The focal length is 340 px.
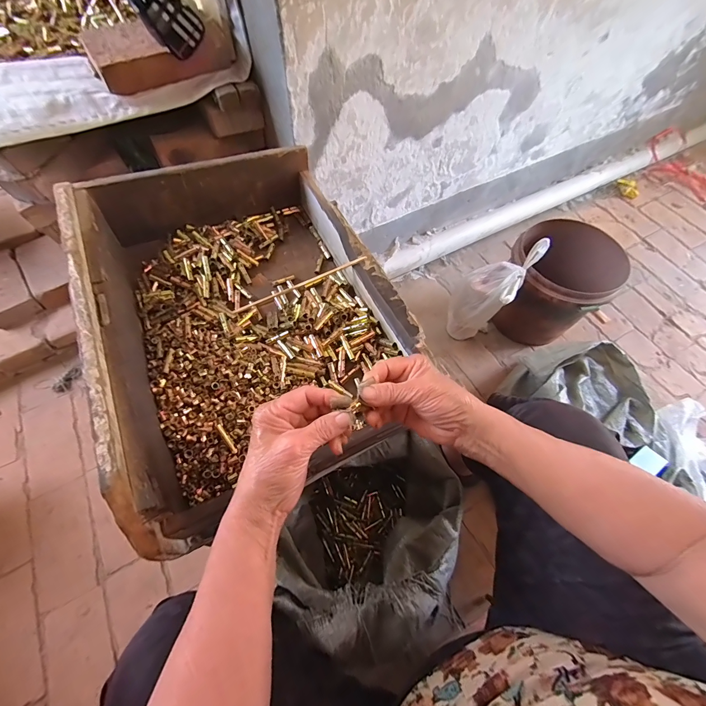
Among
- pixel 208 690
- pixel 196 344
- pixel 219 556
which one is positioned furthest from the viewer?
pixel 196 344

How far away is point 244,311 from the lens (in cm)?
52.8

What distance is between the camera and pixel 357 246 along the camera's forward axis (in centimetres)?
62.7

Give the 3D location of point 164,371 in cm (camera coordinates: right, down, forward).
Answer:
(-23.4, 2.3, 42.5)

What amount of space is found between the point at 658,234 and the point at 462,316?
3.101 feet

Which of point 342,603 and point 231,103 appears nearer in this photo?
point 342,603

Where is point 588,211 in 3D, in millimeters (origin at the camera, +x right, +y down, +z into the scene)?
(884, -531, 1284)

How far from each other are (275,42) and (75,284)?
1.566 ft

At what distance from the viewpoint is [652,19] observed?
818mm

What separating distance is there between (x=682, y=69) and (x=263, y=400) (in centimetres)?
160.4

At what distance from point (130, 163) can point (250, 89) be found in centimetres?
35.2

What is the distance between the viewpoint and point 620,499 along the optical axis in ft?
0.971

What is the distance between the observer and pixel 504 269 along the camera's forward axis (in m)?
0.803

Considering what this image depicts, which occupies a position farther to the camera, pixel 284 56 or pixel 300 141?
pixel 300 141

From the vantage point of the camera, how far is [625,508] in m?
0.293

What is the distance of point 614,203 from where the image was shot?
4.271ft

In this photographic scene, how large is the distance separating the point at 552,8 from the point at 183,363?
98.8 cm

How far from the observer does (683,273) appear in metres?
1.176

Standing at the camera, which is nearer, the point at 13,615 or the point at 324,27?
the point at 324,27

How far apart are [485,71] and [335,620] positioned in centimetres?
106.4

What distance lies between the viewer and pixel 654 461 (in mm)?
694

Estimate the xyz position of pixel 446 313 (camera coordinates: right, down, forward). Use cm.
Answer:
(28.2, -11.9, 102.7)

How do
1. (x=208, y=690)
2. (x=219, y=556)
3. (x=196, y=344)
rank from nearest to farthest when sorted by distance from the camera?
(x=208, y=690) < (x=219, y=556) < (x=196, y=344)
